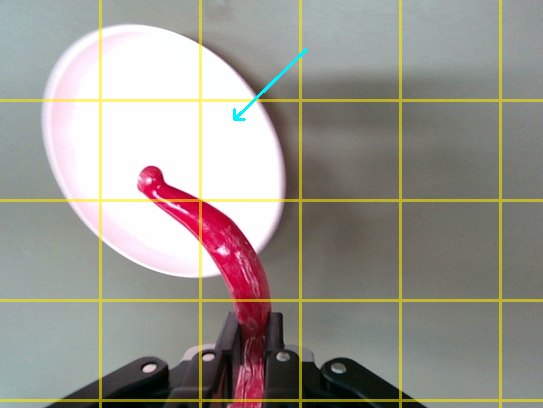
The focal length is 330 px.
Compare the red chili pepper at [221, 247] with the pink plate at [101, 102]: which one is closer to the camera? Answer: The red chili pepper is closest.
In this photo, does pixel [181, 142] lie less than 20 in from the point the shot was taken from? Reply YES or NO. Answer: YES.
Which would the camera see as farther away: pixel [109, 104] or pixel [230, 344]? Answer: Pixel [109, 104] is further.
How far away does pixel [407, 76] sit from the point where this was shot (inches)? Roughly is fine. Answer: Approximately 8 in.
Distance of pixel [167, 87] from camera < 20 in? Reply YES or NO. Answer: YES.
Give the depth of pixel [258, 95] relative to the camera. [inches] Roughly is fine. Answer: Its depth is about 9 in.
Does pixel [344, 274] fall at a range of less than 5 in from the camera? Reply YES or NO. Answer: NO.
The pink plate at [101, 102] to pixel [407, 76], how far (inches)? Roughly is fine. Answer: Just about 9 in.
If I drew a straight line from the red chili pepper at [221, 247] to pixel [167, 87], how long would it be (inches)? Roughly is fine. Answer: Roughly 6 in in a straight line.
